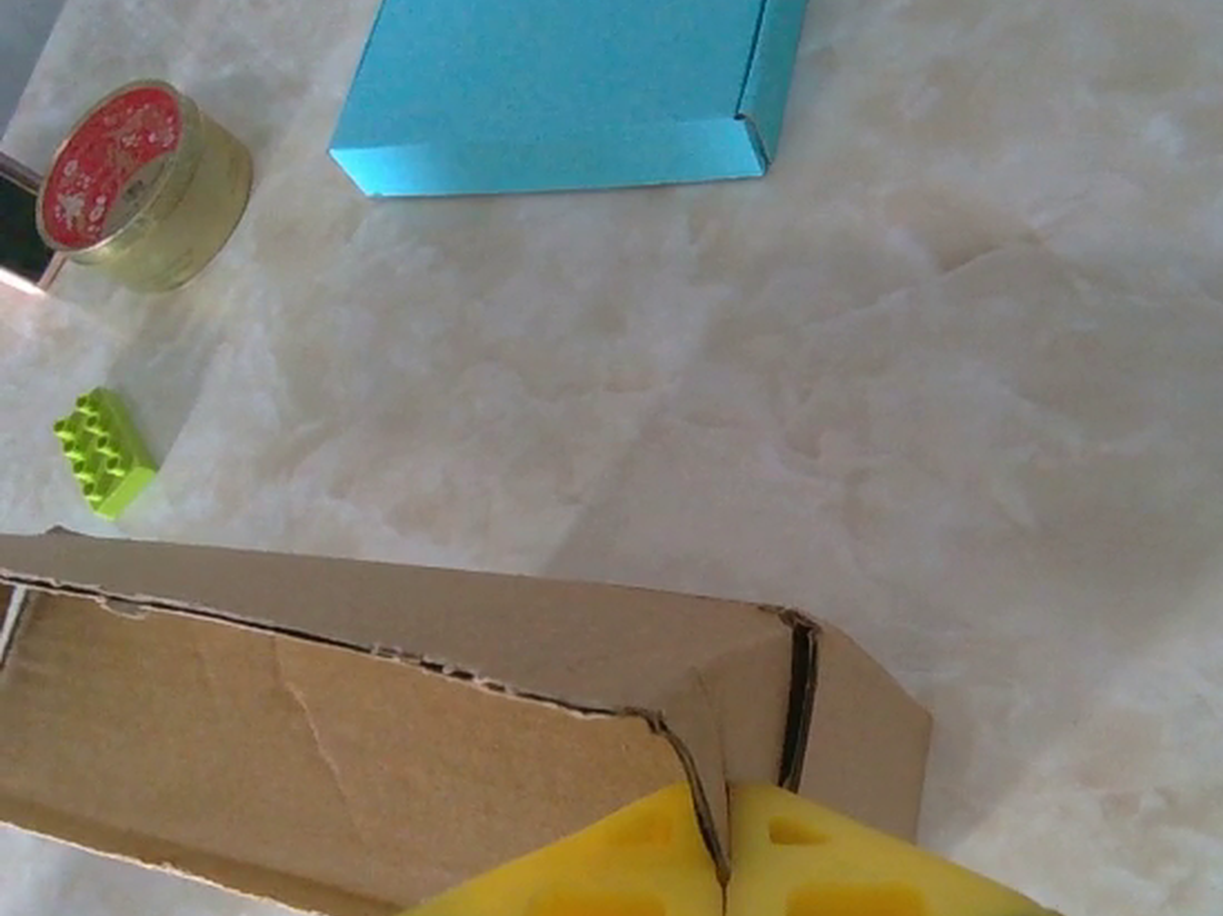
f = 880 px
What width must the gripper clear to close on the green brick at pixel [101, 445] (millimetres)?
Around 34 mm.

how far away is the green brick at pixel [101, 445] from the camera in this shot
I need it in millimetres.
Around 400 mm.

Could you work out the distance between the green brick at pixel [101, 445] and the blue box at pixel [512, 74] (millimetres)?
Around 255 mm.

